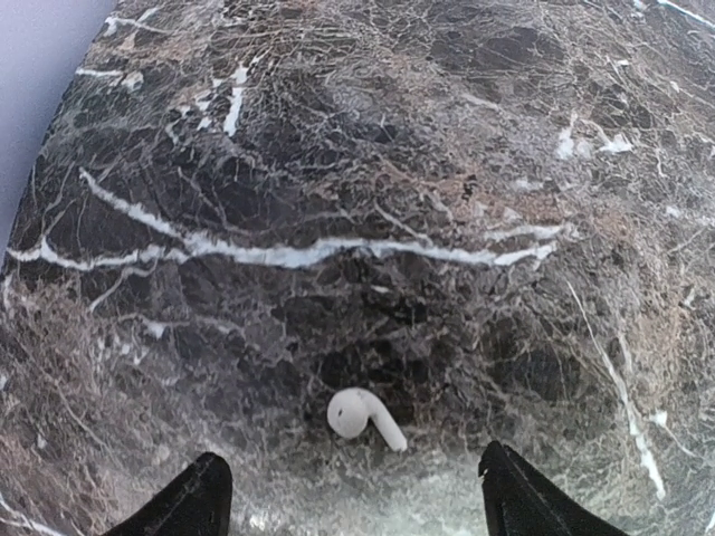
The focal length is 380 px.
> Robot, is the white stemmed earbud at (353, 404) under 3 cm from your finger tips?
no
